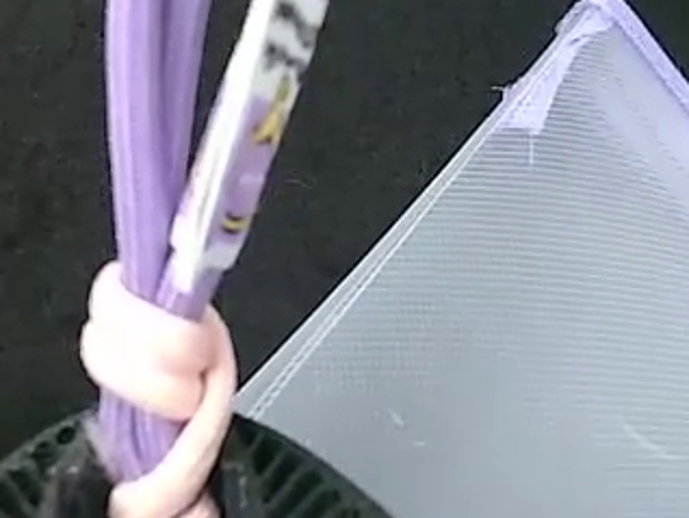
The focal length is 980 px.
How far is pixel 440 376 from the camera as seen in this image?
262 millimetres

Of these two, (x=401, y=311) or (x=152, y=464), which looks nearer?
(x=152, y=464)

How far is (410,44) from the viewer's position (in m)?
0.29

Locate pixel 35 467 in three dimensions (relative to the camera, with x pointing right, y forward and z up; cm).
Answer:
(-3.7, 11.3, -2.5)

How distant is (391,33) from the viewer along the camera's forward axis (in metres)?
0.29

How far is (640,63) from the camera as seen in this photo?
30.3cm

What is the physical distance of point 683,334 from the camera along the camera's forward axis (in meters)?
0.28

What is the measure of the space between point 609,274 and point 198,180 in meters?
0.20

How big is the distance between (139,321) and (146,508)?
0.078 feet

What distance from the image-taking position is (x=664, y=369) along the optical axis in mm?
277

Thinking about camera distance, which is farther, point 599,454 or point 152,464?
point 599,454

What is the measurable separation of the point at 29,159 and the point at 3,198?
1.3 centimetres

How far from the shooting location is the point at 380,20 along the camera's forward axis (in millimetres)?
286

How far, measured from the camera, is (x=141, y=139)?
105 millimetres

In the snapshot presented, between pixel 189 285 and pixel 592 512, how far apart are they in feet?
0.60

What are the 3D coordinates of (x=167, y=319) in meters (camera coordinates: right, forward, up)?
(-0.020, 0.111, -0.007)

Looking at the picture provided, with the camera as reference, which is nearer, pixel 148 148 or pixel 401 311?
pixel 148 148

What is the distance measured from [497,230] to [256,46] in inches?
7.40

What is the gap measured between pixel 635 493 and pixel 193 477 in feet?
0.58

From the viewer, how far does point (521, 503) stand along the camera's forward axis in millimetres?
256

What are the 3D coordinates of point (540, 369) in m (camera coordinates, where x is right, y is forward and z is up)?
(0.052, 0.269, -0.030)
